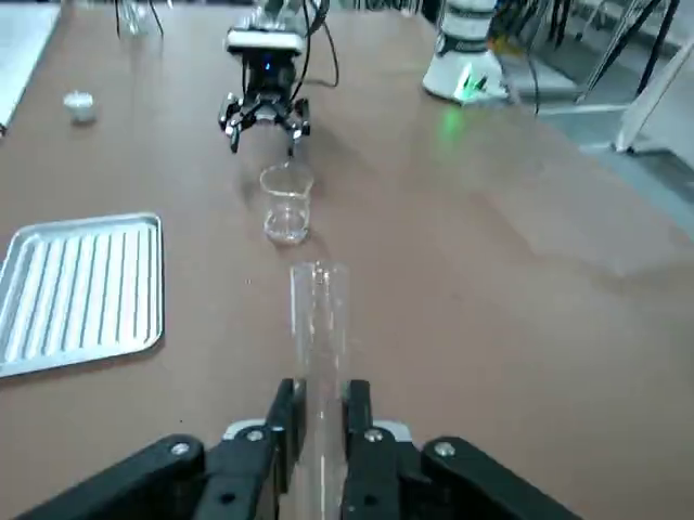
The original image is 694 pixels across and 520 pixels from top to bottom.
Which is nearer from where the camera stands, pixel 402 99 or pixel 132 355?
pixel 132 355

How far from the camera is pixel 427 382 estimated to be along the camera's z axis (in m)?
0.515

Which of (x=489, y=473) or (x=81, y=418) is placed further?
(x=81, y=418)

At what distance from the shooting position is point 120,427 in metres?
0.442

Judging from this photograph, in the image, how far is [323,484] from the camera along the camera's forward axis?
0.145 metres

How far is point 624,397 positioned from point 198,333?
0.544 m

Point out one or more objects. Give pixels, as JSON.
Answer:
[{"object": "beaker", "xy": [288, 205]}, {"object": "clear test tube", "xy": [318, 358]}]

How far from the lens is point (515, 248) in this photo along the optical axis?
0.704 m

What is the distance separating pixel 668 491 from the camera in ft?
1.486

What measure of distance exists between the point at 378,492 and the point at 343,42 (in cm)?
142.0

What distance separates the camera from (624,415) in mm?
510

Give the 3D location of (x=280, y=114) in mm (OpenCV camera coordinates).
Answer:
(-119, -264, 731)

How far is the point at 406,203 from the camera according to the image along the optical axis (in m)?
0.759

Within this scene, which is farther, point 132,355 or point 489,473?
point 132,355

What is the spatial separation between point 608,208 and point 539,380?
465 mm

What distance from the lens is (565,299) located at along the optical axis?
636 millimetres

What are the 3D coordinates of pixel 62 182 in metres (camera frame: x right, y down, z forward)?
(-0.486, -0.142, 0.707)

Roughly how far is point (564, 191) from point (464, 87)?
398mm
